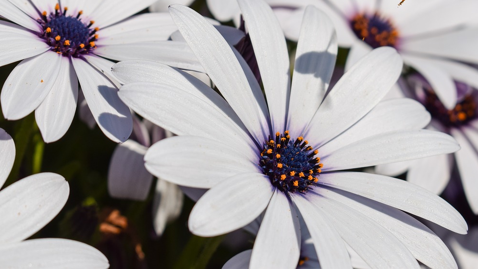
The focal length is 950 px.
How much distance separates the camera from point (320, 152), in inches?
about 8 inches
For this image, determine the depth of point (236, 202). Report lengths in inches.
about 6 inches
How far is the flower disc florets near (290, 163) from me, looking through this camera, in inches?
about 7 inches
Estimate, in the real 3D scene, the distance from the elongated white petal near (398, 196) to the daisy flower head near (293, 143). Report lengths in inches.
about 1 inch
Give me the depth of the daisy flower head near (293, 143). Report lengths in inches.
about 7 inches
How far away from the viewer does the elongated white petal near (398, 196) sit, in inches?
about 7 inches
